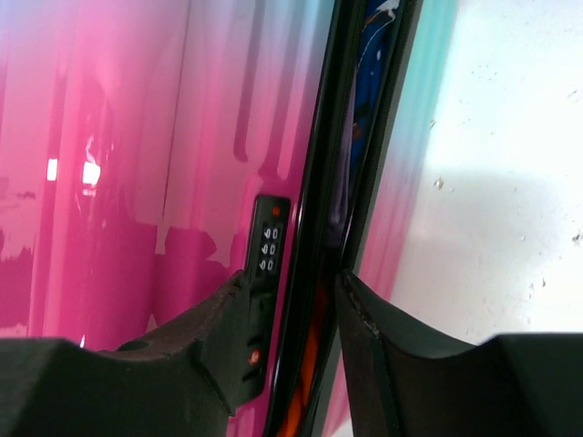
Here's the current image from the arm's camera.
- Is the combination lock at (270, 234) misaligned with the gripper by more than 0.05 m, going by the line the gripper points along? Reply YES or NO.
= NO.
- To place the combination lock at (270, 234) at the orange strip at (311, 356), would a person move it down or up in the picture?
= down
